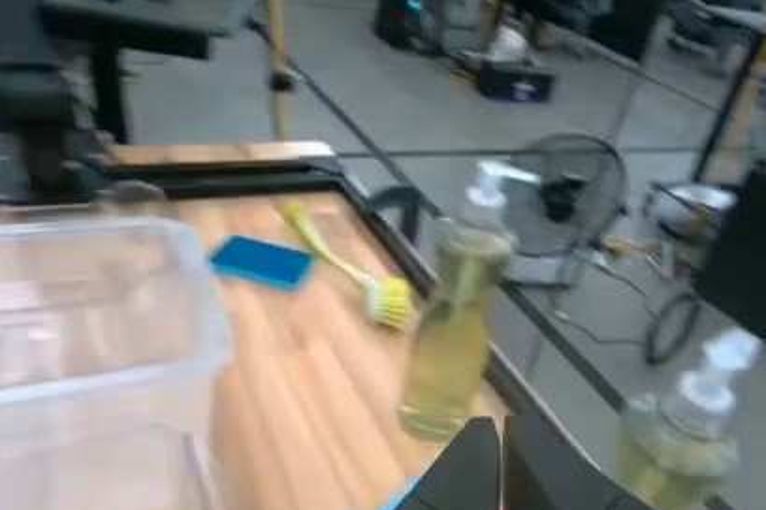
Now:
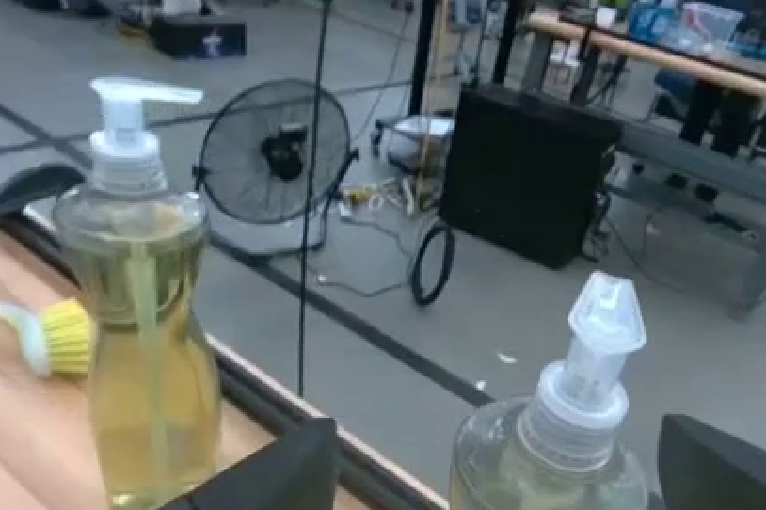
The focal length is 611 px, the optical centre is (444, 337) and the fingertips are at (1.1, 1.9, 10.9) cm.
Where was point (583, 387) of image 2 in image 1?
[707, 388]
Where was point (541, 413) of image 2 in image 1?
[679, 397]
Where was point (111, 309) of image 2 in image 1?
[449, 290]
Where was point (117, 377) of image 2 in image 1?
[434, 332]
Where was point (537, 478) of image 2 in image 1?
[671, 433]
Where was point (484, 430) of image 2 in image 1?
[644, 404]
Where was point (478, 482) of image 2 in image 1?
[638, 429]
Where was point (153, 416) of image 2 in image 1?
[444, 366]
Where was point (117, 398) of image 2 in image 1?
[429, 345]
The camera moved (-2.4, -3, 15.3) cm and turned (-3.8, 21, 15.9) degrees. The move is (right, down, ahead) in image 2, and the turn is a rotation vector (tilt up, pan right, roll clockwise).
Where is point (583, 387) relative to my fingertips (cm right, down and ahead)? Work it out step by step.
In image 1: (707, 388)
Lens distortion: small
With the camera's turn undone = (707, 388) rotated by (3.8, -21, -15.9) degrees = (469, 307)
Shift in x = 469 − 583 = -114 px
Pixels from centre = 469 − 444 = 25 px
Depth = (focal length × move right − pixels from centre × move ahead) ÷ shift = (611 × (-2.4) − 25 × 15.3) ÷ (-114) = (-1466.4 − 382.5) ÷ (-114) = -1848.9 ÷ (-114) = 16.2 cm
Right of the camera = (x − centre x) × depth ÷ focal length = (583 − 444) × 16.2 ÷ 611 = 3.7 cm
Down from the camera = (y − centre y) × depth ÷ focal length = (387 − 337) × 16.2 ÷ 611 = 1.3 cm
Offset = (right, down, depth) − fingertips = (3.7, 1.3, 16.2) − (1.1, 1.9, 10.9) = (2.6, -0.6, 5.3) cm
Between the fingers? no
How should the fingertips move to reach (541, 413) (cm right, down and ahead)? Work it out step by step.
In image 1: (679, 397)
Lens distortion: small
With the camera's turn undone = (679, 397) rotated by (3.8, -21, -15.9) degrees = (448, 322)
Shift in x = 448 − 541 = -93 px
Pixels from centre = 448 − 444 = 4 px
Depth = (focal length × move right − pixels from centre × move ahead) ÷ shift = (611 × (-2.4) − 4 × 15.3) ÷ (-93) = (-1466.4 − 61.2) ÷ (-93) = -1527.6 ÷ (-93) = 16.4 cm
Right of the camera = (x − centre x) × depth ÷ focal length = (541 − 444) × 16.4 ÷ 611 = 2.6 cm
Down from the camera = (y − centre y) × depth ÷ focal length = (413 − 337) × 16.4 ÷ 611 = 2.0 cm
Offset = (right, down, depth) − fingertips = (2.6, 2.0, 16.4) − (1.1, 1.9, 10.9) = (1.5, 0.1, 5.5) cm
Between the fingers? no
